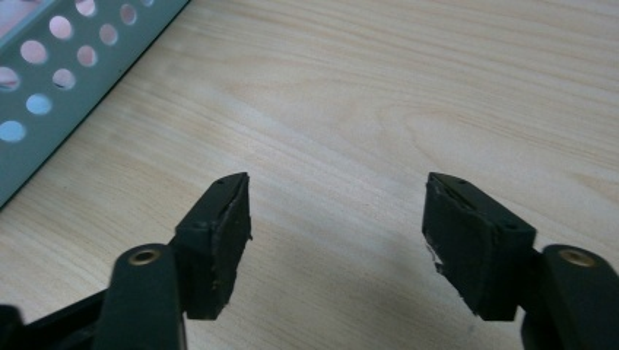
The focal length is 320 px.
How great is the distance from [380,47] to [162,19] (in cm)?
12.2

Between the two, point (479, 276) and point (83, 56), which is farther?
point (83, 56)

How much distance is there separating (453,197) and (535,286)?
2.6 centimetres

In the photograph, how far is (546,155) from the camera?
5.26 inches

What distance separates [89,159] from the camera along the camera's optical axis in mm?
149

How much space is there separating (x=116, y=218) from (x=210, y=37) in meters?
0.110

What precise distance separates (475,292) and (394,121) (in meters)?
0.091

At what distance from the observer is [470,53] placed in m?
0.160

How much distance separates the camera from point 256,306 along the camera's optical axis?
116 mm

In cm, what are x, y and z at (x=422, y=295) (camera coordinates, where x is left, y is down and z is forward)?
(-4.1, 4.4, 11.4)

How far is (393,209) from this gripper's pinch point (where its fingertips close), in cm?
3.1

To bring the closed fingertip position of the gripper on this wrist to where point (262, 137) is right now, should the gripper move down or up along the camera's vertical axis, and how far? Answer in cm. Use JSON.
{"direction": "up", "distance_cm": 2.4}

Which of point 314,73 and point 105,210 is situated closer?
point 105,210

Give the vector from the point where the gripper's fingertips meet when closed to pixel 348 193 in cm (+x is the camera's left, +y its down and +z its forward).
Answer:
(-0.8, 0.1, 2.1)

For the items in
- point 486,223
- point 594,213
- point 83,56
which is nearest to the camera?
point 486,223

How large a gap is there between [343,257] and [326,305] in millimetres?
19

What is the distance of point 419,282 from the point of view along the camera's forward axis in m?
0.116

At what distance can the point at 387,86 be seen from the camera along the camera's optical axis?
155 millimetres

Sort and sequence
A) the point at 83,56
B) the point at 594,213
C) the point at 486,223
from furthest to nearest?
the point at 83,56 → the point at 594,213 → the point at 486,223

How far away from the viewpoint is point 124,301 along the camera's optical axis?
52mm

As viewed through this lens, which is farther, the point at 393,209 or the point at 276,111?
the point at 276,111

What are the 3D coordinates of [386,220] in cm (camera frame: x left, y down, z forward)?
(-3.1, 1.9, 12.7)

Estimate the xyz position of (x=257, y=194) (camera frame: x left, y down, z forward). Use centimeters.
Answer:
(2.2, 0.9, 13.6)

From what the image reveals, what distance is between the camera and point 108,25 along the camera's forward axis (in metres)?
0.150

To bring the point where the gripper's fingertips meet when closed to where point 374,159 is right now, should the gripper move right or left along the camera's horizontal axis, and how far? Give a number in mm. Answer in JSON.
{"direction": "right", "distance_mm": 20}

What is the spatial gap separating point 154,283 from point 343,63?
0.140 m

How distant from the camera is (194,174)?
142 millimetres
